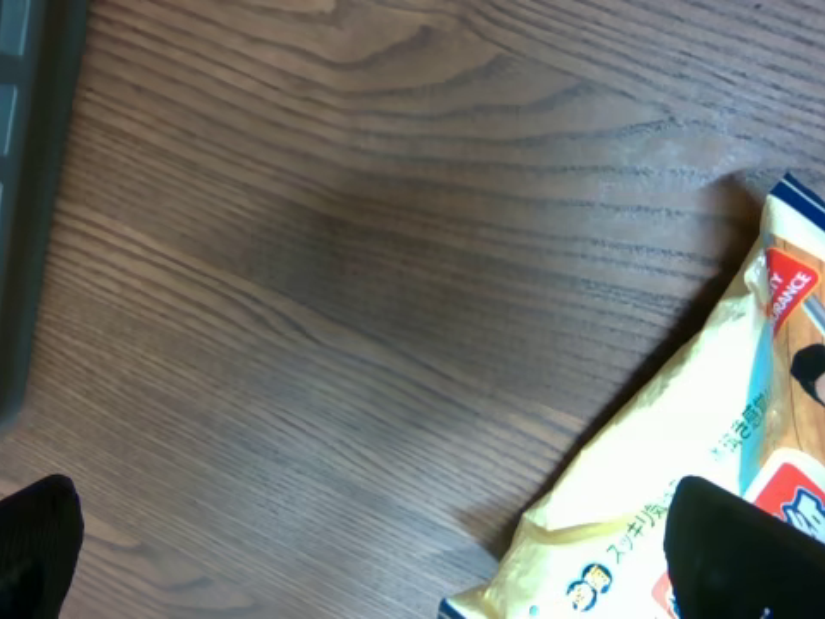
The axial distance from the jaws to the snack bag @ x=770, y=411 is 3.1 inches.
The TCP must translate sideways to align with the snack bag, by 5.3 inches right.
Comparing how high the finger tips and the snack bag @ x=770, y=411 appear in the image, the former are lower.
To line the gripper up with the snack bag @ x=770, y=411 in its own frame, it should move 5.3 inches right and 1.5 inches down.
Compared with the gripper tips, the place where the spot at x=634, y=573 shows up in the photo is lower.
